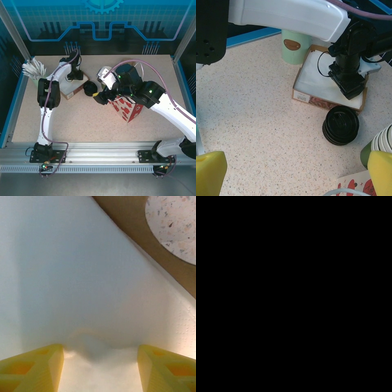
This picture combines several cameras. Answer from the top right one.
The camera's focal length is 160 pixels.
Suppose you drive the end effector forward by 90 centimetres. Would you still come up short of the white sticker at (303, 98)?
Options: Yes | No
No
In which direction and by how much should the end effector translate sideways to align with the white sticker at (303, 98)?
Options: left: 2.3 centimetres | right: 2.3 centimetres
right: 2.3 centimetres
